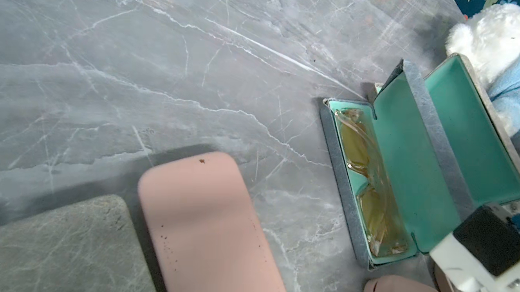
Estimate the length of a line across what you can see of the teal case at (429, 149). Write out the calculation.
Real size ≈ 17.9 cm
Edges: (340, 194), (495, 116)
Apparent size = sqrt((495 - 340)^2 + (194 - 116)^2) = 174 px
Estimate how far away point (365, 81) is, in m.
0.343
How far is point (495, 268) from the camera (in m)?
0.143
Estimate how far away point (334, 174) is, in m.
0.269
